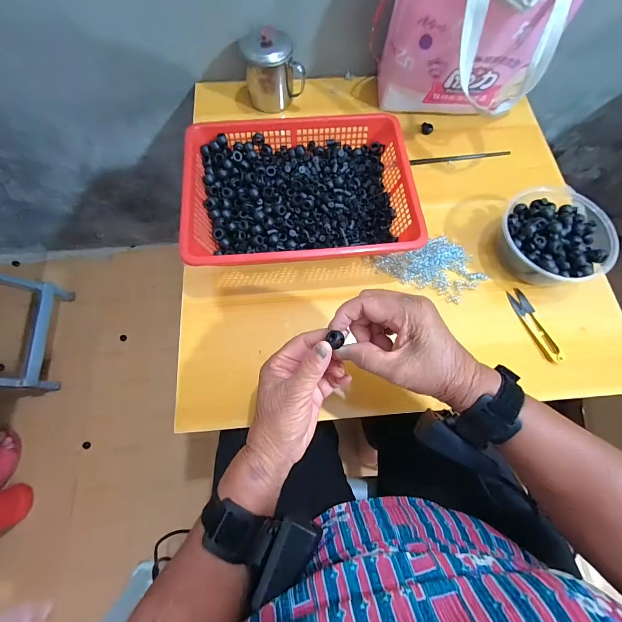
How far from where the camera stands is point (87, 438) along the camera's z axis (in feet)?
2.656

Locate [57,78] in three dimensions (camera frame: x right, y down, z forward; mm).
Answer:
(-449, -411, 571)

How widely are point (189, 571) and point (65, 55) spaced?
76.8 centimetres

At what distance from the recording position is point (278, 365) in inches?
12.18

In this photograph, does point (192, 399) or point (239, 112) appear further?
point (239, 112)

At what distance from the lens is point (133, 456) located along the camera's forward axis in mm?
820

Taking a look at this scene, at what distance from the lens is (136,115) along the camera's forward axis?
64.1 cm

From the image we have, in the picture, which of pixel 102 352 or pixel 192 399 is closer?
pixel 192 399

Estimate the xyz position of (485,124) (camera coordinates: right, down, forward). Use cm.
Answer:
(29.8, -31.7, 54.9)

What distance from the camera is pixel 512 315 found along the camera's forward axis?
44.0 centimetres

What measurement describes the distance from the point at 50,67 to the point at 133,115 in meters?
0.131

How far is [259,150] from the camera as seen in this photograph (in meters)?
0.470

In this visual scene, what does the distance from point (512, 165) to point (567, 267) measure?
0.210 metres

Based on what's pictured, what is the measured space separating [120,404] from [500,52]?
103.2 cm

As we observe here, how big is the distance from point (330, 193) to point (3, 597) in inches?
42.23

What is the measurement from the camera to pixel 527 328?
16.90 inches

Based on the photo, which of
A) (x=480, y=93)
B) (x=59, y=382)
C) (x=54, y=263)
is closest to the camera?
(x=480, y=93)

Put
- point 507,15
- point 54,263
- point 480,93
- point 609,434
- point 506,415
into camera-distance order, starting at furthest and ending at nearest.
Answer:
point 54,263 > point 609,434 > point 480,93 > point 507,15 > point 506,415

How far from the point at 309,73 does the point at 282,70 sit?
3.56 inches

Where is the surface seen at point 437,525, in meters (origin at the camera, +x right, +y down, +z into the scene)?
(0.120, 0.204, 0.307)

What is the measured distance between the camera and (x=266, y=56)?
500 mm

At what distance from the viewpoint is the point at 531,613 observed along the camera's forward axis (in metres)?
0.182
